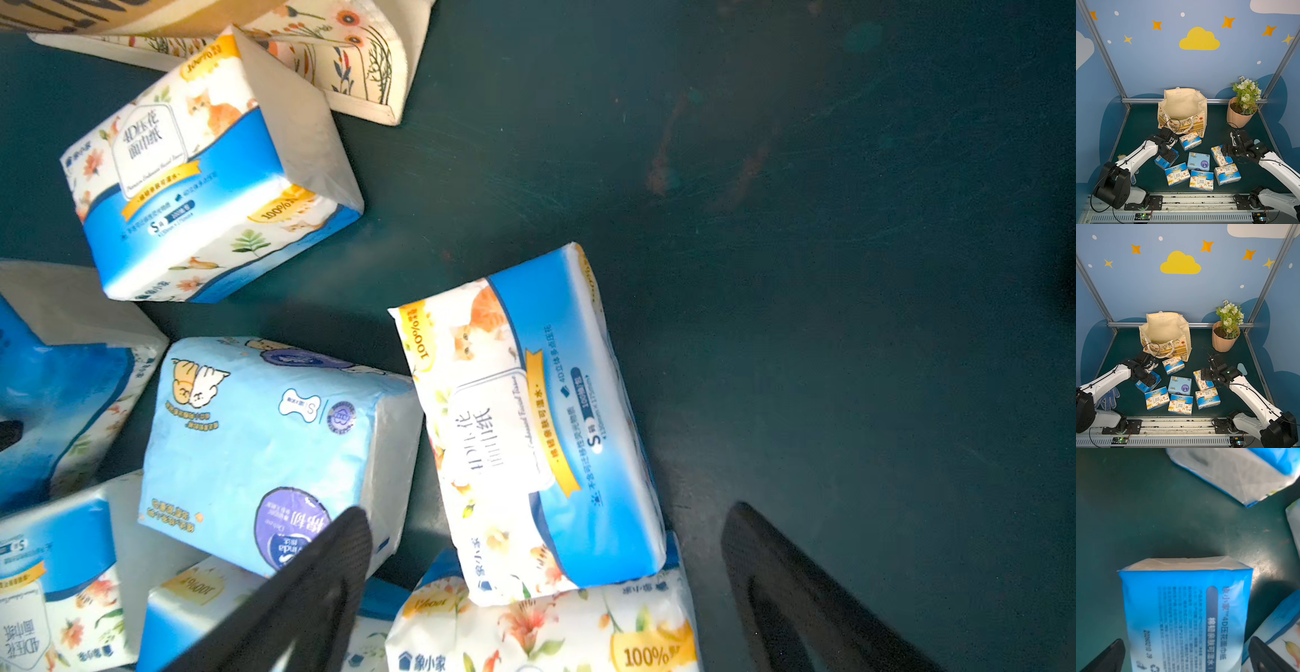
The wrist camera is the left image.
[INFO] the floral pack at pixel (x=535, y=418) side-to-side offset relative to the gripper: Left: 0.2 centimetres
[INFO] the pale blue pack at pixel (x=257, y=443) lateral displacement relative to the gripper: Left: 14.6 centimetres
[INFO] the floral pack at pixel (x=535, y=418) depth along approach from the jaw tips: 5.8 centimetres
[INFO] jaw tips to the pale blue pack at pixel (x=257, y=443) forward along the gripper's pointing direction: 8.2 centimetres
